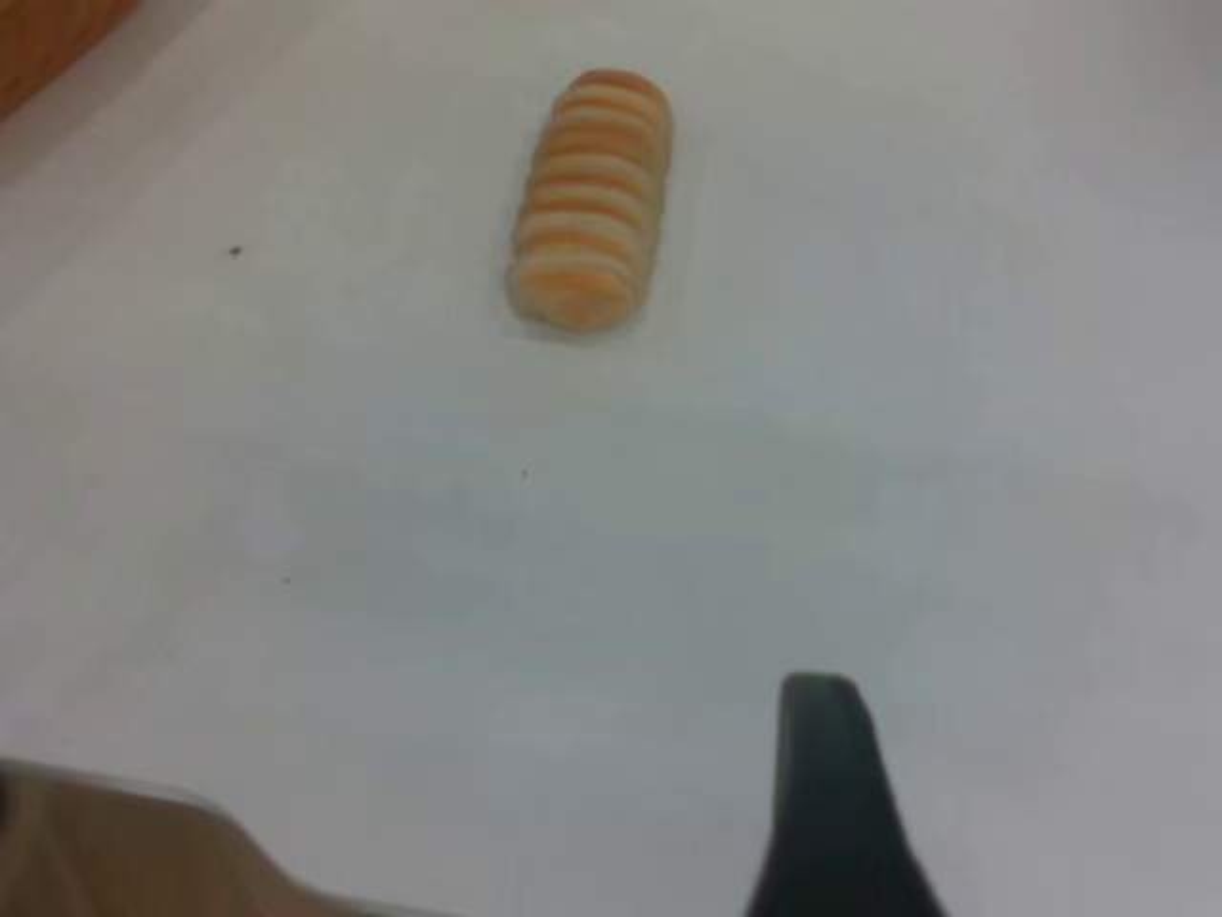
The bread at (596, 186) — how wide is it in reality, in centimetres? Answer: 6 centimetres, roughly.
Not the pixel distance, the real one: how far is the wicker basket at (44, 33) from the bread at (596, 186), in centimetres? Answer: About 25 centimetres apart.
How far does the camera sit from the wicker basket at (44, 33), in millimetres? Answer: It's about 519 millimetres away.
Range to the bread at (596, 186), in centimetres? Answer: That's 51 centimetres.
